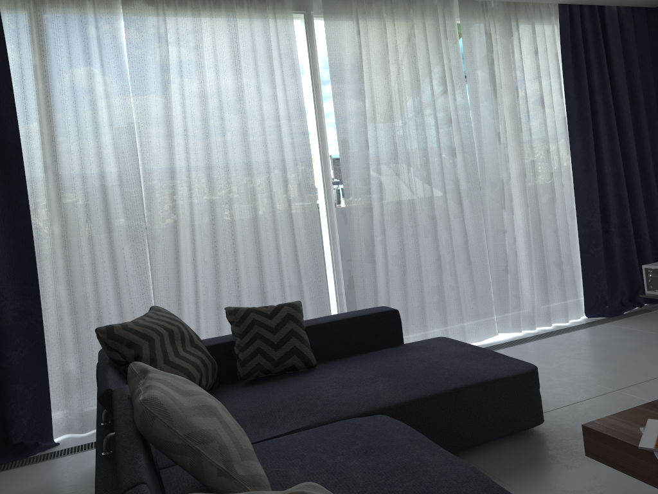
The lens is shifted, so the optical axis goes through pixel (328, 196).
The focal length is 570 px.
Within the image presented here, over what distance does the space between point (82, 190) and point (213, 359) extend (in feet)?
4.32

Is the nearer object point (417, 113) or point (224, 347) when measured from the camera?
point (224, 347)

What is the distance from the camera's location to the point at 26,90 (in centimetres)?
321

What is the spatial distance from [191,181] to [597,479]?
259 cm

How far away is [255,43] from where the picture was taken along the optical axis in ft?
12.2

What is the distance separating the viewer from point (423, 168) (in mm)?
4073

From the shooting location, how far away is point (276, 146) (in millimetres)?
3730

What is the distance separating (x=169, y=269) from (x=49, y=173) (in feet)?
2.86

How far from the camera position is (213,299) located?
11.5 feet

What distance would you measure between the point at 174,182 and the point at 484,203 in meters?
2.27

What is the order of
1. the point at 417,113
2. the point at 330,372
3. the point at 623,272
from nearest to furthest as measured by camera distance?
the point at 330,372 < the point at 417,113 < the point at 623,272

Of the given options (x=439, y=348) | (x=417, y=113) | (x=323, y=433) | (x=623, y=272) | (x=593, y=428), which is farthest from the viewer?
(x=623, y=272)

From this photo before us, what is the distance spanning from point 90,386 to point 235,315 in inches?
42.1

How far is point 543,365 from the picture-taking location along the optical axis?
3530mm

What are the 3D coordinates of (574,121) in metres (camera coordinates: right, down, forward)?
(2.01, -0.61, 4.63)

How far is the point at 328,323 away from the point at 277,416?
2.90ft

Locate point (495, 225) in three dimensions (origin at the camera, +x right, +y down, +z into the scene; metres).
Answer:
(1.27, 0.22, 4.31)

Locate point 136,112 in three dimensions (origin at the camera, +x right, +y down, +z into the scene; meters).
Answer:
(-1.16, -0.50, 3.43)

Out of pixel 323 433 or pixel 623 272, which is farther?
pixel 623 272

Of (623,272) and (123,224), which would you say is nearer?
(123,224)

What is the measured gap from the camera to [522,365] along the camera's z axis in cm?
265

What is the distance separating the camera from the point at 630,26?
16.1 ft

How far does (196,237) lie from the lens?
3.51 metres
